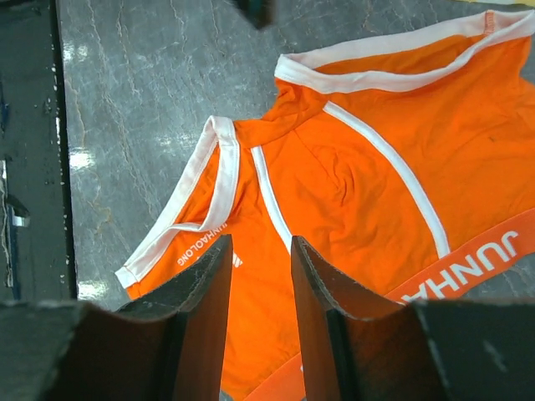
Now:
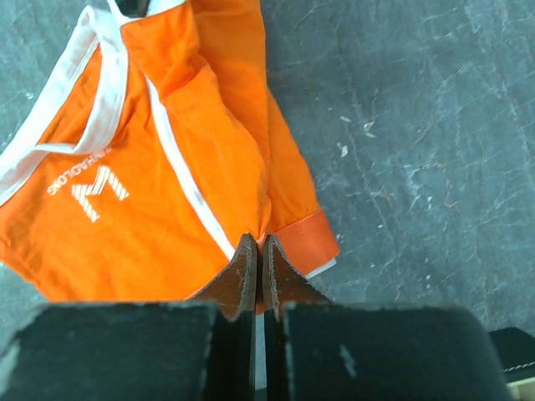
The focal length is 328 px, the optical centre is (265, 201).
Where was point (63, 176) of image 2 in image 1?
[190, 250]
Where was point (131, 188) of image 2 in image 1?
[244, 257]
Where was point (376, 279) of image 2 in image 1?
hidden
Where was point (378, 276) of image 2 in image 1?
hidden
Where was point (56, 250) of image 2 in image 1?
hidden
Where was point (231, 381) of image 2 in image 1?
on the gripper
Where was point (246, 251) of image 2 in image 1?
on the gripper
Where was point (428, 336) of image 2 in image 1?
on the gripper
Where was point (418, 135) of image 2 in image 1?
out of view
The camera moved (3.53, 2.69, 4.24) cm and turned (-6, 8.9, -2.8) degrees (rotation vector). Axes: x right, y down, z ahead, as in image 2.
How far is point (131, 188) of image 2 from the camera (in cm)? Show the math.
In image 1: (244, 257)
Lens distortion: small
Corrected for the turn = (244, 257) rotated by (6, -8.9, 2.8) degrees = (191, 221)
Parallax in x = 191 - 131 = 60 px
Pixels from centre = 191 - 265 = -74 px
Depth = (focal length · move right - pixels from centre · move ahead) / parallax = (328 · 3.53 - (-74) · 4.24) / 60 = (1157.84 - (-313.76)) / 60 = 1471.6 / 60 = 24.5 cm
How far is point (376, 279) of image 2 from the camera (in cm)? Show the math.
In image 1: hidden, so can't triangulate
Depth by eye ≈ 25.0 cm
